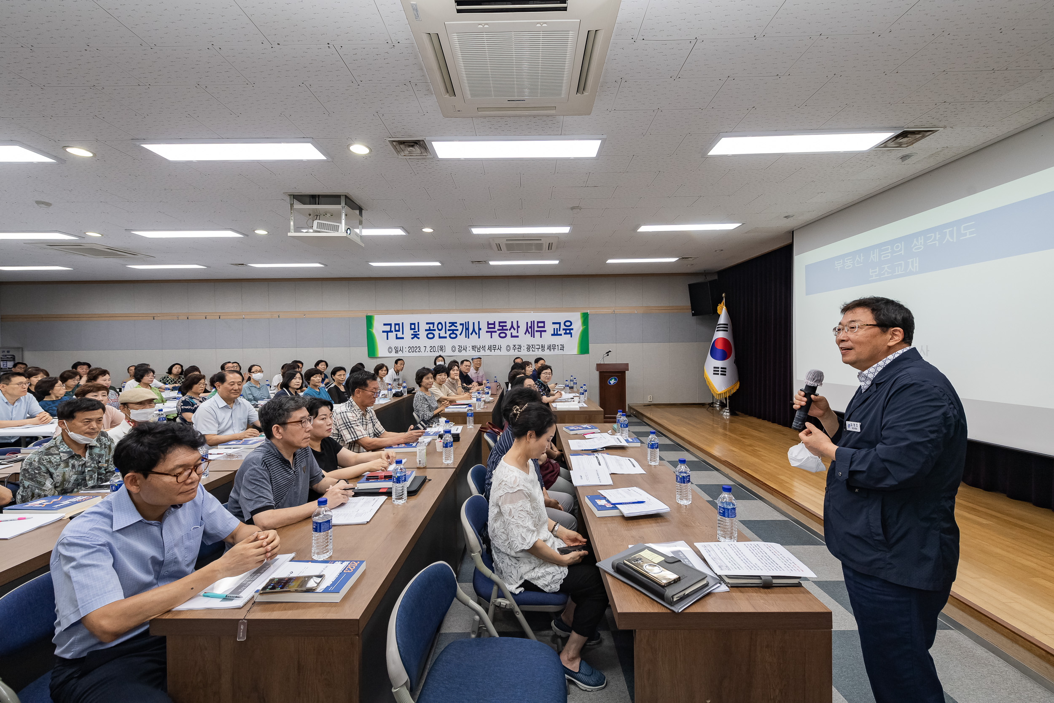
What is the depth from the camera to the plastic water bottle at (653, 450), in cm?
296.7
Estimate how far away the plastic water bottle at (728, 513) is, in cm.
181.0
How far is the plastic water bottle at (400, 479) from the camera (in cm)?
227.3
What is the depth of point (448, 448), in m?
3.13
